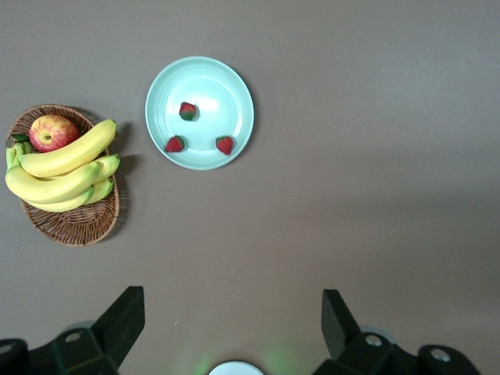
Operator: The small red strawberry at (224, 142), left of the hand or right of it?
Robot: My answer: left.
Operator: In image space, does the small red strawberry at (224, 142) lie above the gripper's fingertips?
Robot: Yes.
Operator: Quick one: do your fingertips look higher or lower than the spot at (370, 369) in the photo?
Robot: The fingertips are higher in the photo.
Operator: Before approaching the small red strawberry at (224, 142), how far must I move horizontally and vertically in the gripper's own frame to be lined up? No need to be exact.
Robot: The sideways and vertical offset from the gripper's axis to the small red strawberry at (224, 142) is 4 cm left and 12 cm up.
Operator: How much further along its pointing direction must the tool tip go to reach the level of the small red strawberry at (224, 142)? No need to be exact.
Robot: The small red strawberry at (224, 142) is 40 cm ahead.
